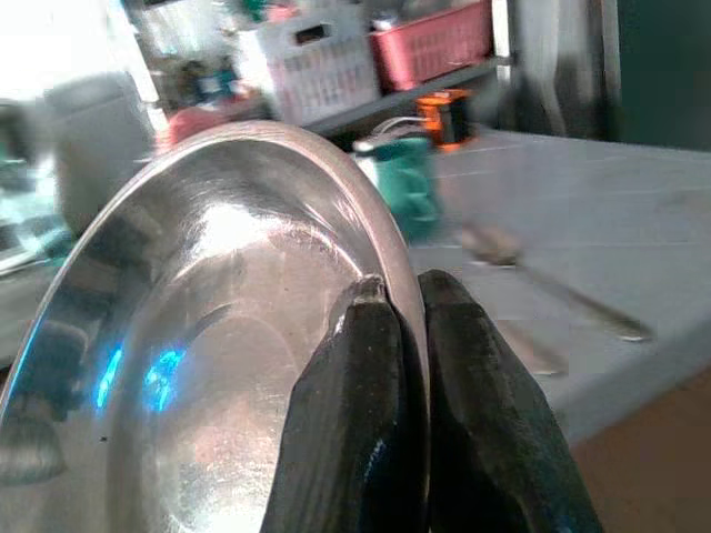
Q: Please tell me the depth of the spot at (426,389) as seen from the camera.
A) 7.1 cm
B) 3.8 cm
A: A) 7.1 cm
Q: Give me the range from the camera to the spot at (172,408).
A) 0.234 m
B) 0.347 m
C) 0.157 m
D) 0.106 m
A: C) 0.157 m
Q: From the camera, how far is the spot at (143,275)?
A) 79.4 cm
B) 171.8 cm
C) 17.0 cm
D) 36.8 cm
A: C) 17.0 cm
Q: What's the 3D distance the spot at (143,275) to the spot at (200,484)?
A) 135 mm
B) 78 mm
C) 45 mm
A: B) 78 mm
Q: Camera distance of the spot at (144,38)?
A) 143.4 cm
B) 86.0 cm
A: B) 86.0 cm
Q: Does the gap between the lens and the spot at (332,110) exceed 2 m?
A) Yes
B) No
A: B) No
